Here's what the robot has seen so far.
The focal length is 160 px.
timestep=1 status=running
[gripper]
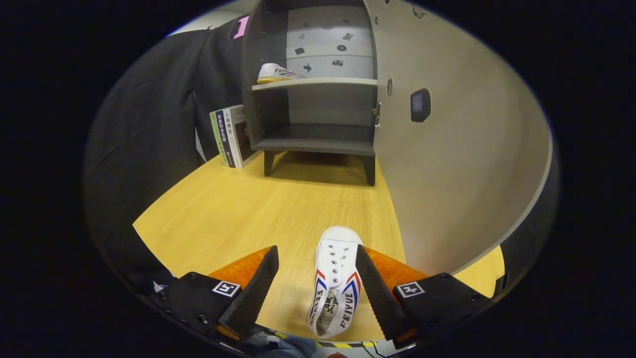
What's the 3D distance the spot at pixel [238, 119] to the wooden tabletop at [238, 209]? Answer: 344 millimeters
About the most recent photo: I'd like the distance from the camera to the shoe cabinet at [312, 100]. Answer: 588 millimeters
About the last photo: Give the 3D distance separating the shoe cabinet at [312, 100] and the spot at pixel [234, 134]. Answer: 351 millimeters
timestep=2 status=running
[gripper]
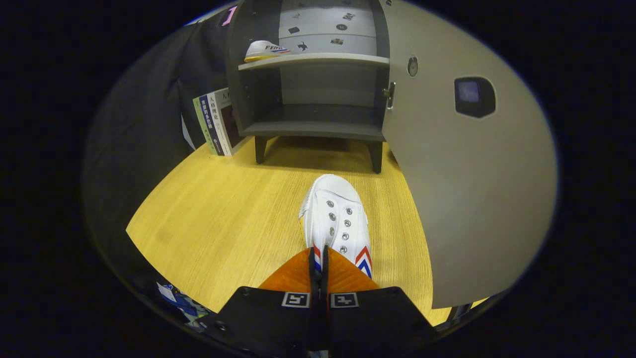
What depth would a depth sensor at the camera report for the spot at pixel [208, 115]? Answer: 357 millimeters
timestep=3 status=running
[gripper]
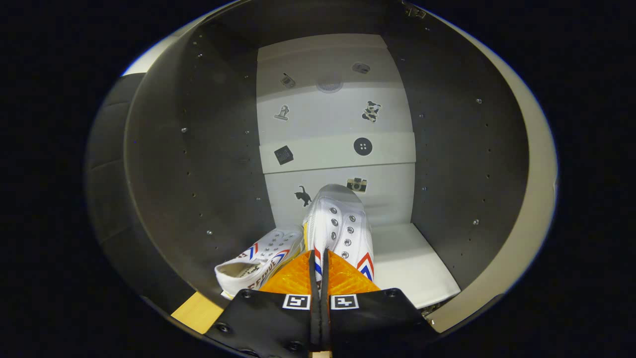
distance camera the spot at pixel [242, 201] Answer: 260 millimeters
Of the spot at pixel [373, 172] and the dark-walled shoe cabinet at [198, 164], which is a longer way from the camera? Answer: the spot at pixel [373, 172]
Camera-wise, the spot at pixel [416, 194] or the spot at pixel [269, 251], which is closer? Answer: the spot at pixel [269, 251]
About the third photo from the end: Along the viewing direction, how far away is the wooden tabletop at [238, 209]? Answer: 361 millimeters
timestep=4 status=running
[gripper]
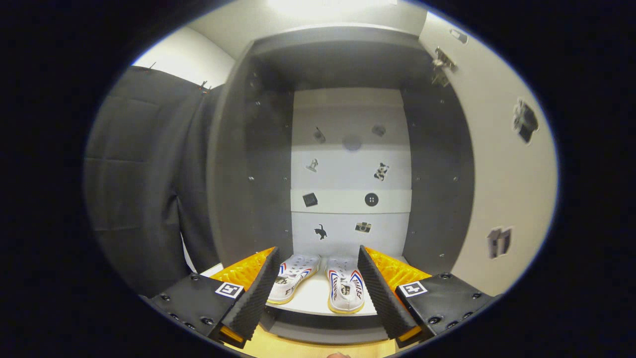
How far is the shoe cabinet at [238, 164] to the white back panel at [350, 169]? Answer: 291 millimeters
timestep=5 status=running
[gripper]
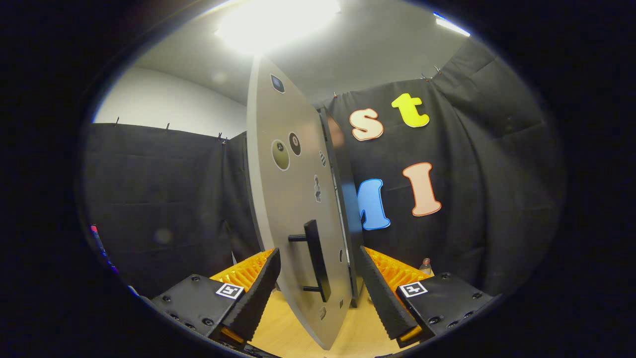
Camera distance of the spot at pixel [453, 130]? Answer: 596 millimeters
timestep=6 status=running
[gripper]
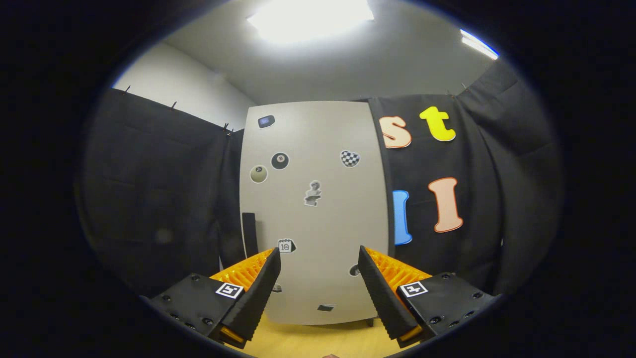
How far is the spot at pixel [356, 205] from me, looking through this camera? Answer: 392 millimeters
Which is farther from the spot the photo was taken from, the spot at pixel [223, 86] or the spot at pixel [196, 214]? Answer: the spot at pixel [223, 86]
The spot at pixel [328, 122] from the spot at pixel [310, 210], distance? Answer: 282 millimeters
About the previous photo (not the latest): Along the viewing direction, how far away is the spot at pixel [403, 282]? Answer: 78 millimeters
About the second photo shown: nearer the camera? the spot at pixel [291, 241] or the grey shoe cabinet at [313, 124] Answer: the spot at pixel [291, 241]
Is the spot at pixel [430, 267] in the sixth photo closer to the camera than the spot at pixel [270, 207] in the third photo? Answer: no
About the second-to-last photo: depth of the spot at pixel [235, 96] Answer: 1837 millimeters
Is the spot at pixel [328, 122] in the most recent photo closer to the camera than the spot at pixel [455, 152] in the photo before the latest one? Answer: yes
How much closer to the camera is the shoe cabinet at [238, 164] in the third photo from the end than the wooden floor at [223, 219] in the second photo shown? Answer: 68 millimeters
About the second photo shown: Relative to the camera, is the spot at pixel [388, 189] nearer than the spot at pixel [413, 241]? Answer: no
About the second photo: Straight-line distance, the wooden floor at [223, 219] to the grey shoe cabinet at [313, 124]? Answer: 310 millimeters
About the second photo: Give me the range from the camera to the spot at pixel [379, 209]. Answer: 302 millimeters
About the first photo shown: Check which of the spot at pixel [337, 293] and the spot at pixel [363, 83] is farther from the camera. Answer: the spot at pixel [363, 83]
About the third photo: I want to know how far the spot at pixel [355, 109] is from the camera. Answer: 297 millimeters
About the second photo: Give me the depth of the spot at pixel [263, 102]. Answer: 389 millimeters
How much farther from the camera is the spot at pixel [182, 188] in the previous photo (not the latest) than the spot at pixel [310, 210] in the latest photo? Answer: 461 millimeters
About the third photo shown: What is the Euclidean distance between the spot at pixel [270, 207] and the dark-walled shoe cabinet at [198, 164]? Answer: 217 millimeters
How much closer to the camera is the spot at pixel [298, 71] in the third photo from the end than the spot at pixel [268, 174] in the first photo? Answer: 164 millimeters
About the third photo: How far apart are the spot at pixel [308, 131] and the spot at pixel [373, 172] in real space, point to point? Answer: 166 millimeters
